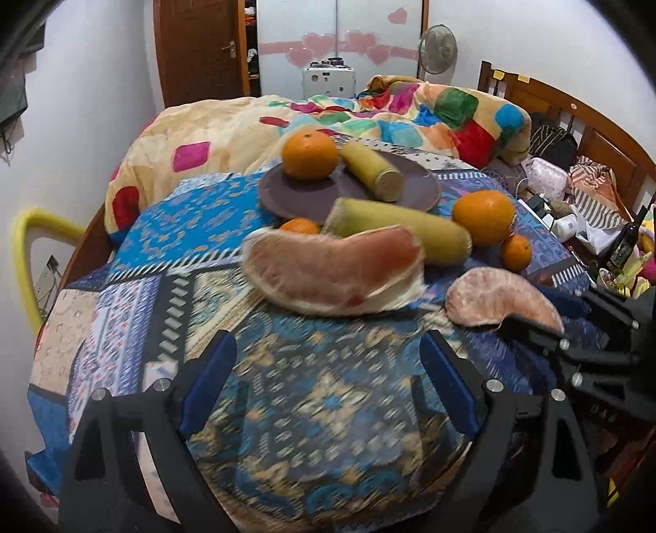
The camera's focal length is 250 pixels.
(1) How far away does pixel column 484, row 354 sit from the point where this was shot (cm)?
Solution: 13.0 centimeters.
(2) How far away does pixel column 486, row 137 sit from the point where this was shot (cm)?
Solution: 51.6 centimeters.
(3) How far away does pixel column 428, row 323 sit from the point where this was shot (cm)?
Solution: 15.2 centimeters.
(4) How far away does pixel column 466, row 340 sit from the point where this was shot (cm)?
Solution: 13.9 centimeters.
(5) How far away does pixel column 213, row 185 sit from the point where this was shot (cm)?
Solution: 29.0 centimeters.
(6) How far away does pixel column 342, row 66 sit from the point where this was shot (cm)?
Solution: 134.9 centimeters.
